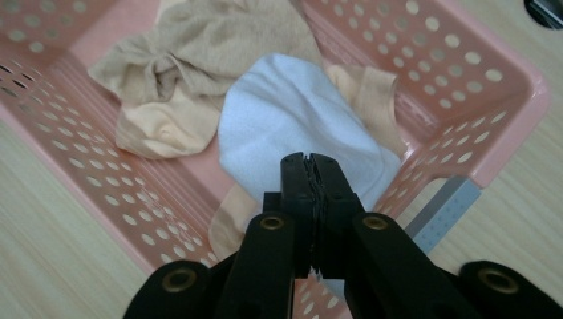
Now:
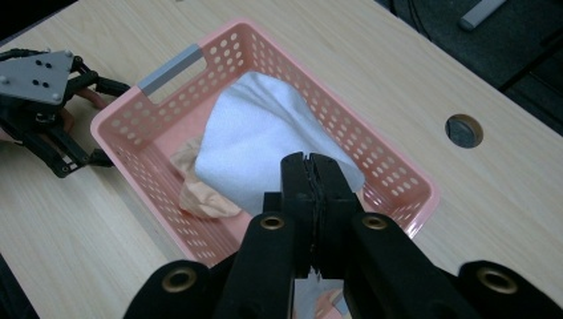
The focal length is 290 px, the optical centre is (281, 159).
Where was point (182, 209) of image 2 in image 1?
[120, 148]
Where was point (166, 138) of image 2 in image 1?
[87, 42]
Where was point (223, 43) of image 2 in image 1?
out of view
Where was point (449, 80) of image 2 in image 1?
out of view
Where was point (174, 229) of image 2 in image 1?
[80, 180]
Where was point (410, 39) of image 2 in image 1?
out of view
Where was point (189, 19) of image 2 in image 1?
out of view
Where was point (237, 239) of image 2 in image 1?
[206, 188]
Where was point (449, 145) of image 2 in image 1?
[529, 26]
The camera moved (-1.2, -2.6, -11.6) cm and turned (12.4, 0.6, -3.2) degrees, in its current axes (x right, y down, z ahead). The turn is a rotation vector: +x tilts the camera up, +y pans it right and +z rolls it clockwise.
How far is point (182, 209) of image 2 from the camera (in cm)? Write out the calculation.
In image 1: (120, 148)
Lens distortion: small
Without the rotation = (120, 148) rotated by (-12.4, -0.6, 3.2) degrees = (113, 202)
Shift in x = 113 - 182 = -69 px
Pixels from centre = 113 - 281 = -168 px
Depth = (focal length * move right - pixels from centre * move ahead) / shift = (290 * (-1.2) - (-168) * (-11.6)) / (-69) = (-348 - 1948.8) / (-69) = -2296.8 / (-69) = 33.3 cm
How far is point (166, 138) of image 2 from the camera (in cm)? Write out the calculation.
In image 1: (87, 42)
Lens distortion: small
Without the rotation = (87, 42) rotated by (-12.4, -0.6, 3.2) degrees = (100, 100)
Shift in x = 100 - 166 = -66 px
Pixels from centre = 100 - 281 = -181 px
Depth = (focal length * move right - pixels from centre * move ahead) / shift = (290 * (-1.2) - (-181) * (-11.6)) / (-66) = (-348 - 2099.6) / (-66) = -2447.6 / (-66) = 37.1 cm
